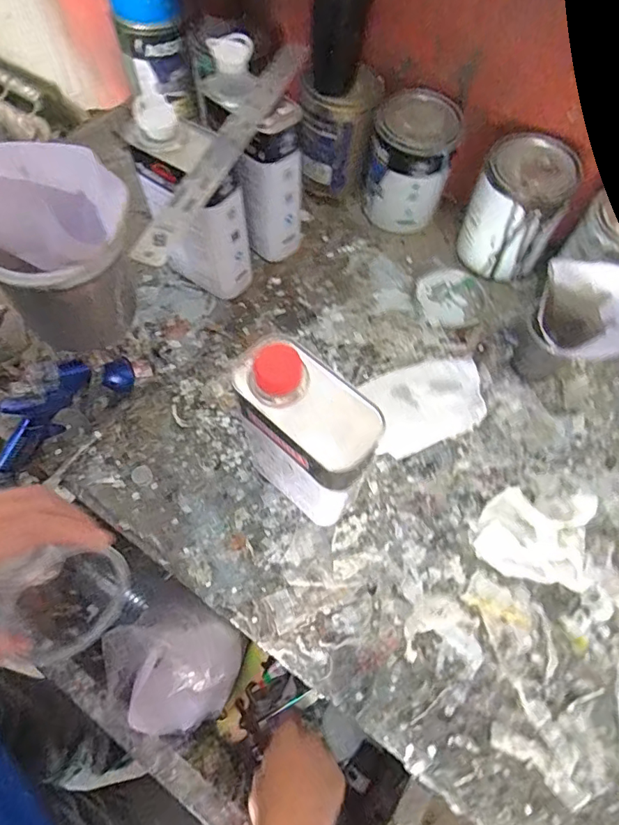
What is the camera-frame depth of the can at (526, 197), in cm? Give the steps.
Edges: (548, 134), (487, 280)
Real size across the line of sight ≈ 19.7 cm
Size in pixels = √((548 - 487)² + (280 - 134)²) = 158 px
Focal length ≈ 470 px
Distance = focal length × real size / size in pixels = 470 × 19.7 / 158 = 58.6 cm
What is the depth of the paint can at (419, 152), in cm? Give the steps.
Edges: (430, 89), (383, 230)
Real size across the line of sight ≈ 19.8 cm
Size in pixels = √((430 - 383)² + (230 - 89)²) = 149 px
Distance = focal length × real size / size in pixels = 470 × 19.8 / 149 = 62.5 cm
